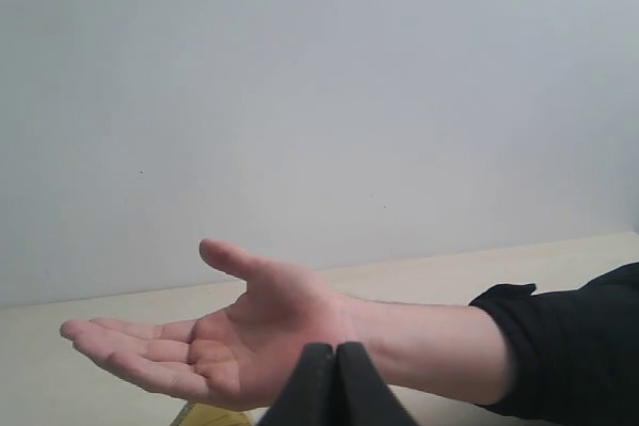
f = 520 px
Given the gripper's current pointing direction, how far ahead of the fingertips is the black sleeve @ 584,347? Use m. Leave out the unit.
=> 0.161
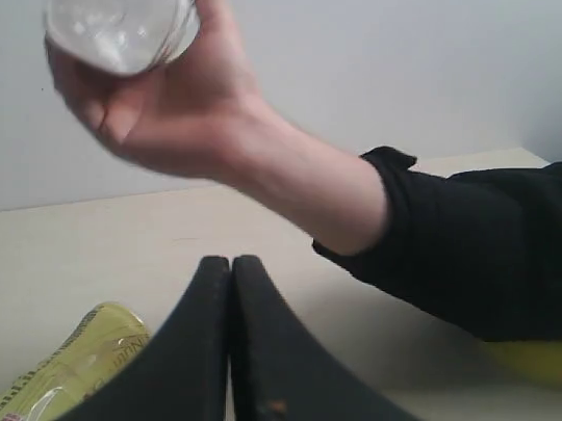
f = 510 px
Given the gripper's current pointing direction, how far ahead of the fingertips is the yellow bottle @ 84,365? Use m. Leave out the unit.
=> 0.173
